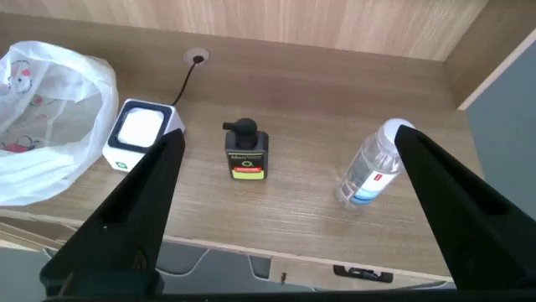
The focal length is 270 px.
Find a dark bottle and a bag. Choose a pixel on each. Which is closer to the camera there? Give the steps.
Dark bottle: at (246, 141), depth ≈ 38.2 cm
Bag: at (59, 89), depth ≈ 55.9 cm
Compare the depths: 38.2 < 55.9
Closer to the camera: dark bottle
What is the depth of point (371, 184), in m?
0.365
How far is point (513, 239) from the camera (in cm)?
6.8
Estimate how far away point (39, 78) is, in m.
0.560
